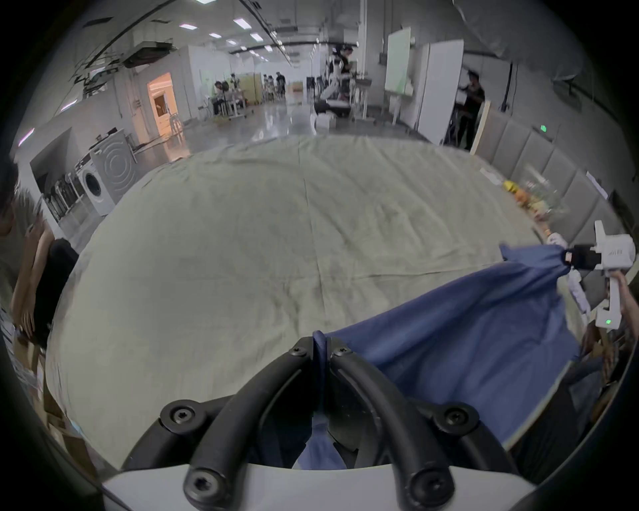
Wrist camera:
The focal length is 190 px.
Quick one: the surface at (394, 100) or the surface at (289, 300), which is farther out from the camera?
surface at (394, 100)
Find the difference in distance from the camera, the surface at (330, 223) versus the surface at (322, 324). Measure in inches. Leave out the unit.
4.8
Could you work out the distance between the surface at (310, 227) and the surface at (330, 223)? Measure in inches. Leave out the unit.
1.6
